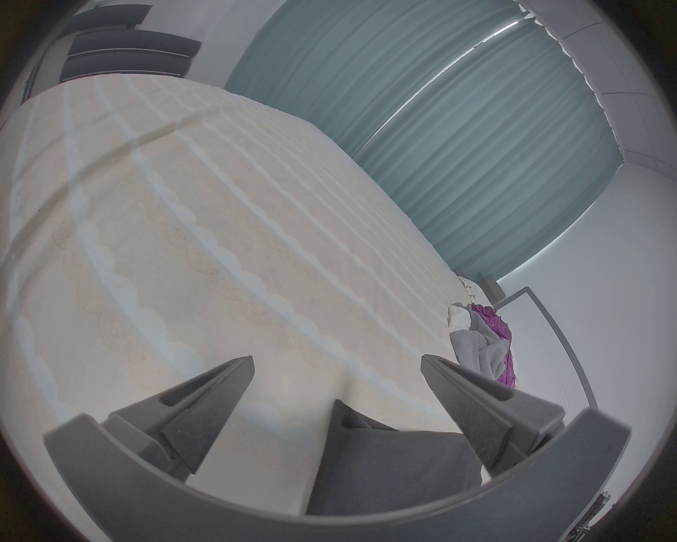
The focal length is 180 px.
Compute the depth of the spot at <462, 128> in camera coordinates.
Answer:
37 inches.
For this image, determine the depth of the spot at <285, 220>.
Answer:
8 inches.
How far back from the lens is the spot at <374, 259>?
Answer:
13 inches.
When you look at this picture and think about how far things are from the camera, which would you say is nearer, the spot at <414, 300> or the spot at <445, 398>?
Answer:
The spot at <445, 398>.
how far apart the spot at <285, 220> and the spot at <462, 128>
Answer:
61 inches.
